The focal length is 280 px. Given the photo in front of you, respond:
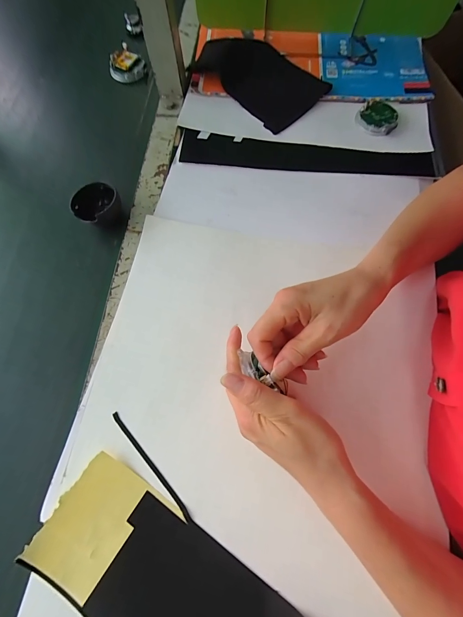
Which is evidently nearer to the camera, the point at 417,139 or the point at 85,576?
the point at 85,576

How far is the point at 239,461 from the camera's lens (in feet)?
0.971

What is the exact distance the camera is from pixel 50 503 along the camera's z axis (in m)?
0.269

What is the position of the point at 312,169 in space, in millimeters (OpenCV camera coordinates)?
(114, -195, 393)

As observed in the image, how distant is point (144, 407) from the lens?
307 millimetres

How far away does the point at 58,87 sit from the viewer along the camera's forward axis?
2.052 feet

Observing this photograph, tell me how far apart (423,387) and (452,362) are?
0.254ft

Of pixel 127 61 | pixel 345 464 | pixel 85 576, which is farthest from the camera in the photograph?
pixel 127 61

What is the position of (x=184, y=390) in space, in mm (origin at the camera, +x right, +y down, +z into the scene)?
(-55, 96, 326)

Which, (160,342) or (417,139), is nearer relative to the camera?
(160,342)

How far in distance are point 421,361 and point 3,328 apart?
0.488 meters

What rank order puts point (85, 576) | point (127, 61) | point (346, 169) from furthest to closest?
point (127, 61)
point (346, 169)
point (85, 576)

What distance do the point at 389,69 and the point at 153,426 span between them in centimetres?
63.9

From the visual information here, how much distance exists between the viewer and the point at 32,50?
67.2cm

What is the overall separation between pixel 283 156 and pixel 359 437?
1.231ft

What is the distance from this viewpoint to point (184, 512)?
0.878 ft

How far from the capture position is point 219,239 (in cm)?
36.9

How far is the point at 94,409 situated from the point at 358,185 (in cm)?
44.3

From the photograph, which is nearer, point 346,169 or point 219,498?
point 219,498

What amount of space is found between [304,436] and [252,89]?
572 mm

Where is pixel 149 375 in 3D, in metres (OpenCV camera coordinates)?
(-0.094, 0.077, 0.323)

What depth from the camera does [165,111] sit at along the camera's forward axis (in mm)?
454

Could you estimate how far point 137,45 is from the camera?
1.800 feet
